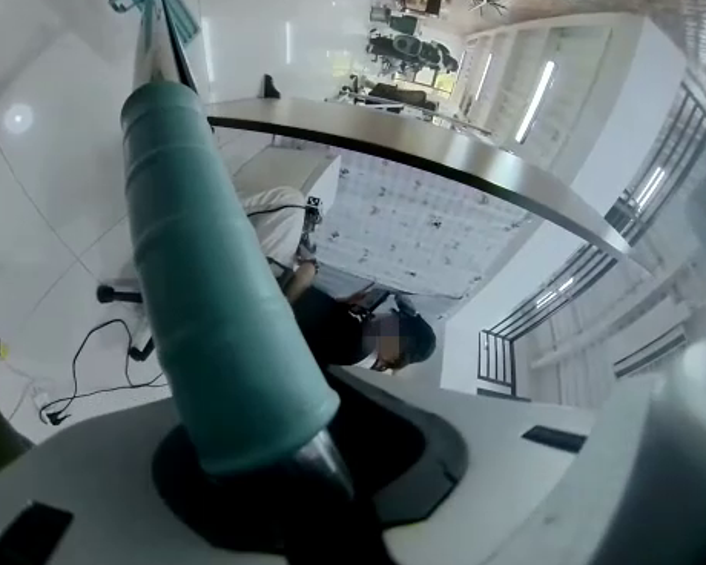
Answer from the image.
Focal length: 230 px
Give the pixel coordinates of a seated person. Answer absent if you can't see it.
(347, 321)
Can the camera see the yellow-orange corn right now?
No.
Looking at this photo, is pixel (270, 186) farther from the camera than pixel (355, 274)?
No.
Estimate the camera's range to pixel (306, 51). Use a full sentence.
Measured from the camera, pixel (306, 51) is 119.3 centimetres away.
